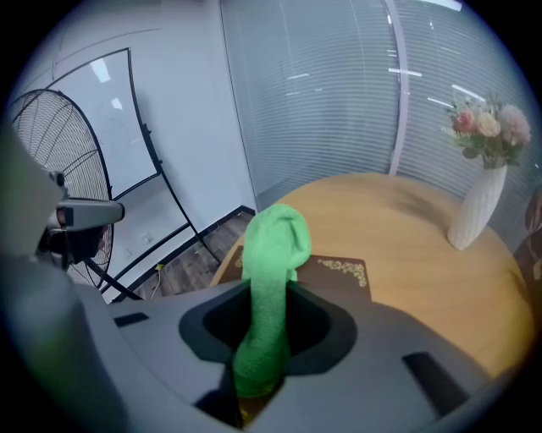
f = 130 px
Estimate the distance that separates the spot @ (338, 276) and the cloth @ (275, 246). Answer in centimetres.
7.1 centimetres
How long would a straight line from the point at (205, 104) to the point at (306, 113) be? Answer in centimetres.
88.5 centimetres
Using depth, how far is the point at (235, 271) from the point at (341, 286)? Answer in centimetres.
10.8 centimetres
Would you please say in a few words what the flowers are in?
In a vase
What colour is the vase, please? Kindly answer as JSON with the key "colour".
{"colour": "white"}
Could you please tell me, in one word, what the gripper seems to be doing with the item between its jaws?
Holding
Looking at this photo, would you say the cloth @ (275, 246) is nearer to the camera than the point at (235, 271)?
yes
